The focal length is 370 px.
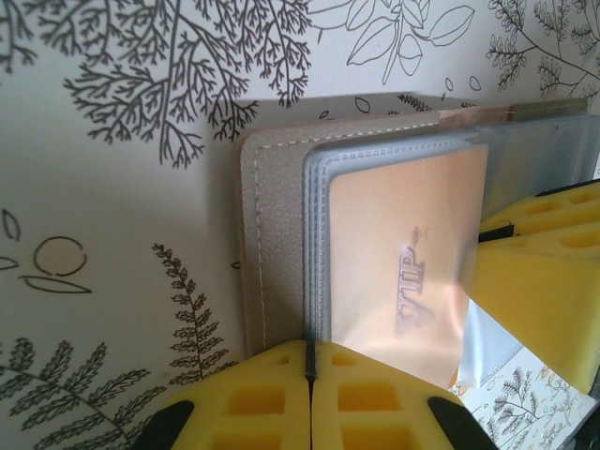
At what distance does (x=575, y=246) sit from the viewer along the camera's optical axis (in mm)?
95

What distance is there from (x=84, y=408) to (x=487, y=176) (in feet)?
0.41

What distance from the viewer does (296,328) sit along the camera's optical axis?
0.09m

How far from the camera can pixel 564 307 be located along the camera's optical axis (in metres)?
0.09

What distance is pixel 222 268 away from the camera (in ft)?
0.26

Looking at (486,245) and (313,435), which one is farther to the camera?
(486,245)

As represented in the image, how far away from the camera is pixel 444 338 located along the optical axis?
0.399ft

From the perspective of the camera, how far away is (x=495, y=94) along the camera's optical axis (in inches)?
4.77

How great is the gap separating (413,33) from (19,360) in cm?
11.1

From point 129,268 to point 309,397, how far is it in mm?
41

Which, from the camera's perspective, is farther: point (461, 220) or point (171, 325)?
point (461, 220)

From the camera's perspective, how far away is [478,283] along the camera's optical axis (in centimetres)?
11.4

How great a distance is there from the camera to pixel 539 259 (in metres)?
0.09

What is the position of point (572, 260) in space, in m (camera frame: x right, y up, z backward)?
(0.063, -0.008, -0.085)

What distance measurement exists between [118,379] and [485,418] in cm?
18.5

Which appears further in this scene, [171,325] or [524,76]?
[524,76]

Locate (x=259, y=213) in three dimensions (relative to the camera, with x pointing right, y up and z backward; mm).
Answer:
(-9, 3, -77)

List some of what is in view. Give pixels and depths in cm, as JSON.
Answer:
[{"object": "card holder", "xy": [271, 235], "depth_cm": 7.9}, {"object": "credit card", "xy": [404, 243], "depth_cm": 9.8}]
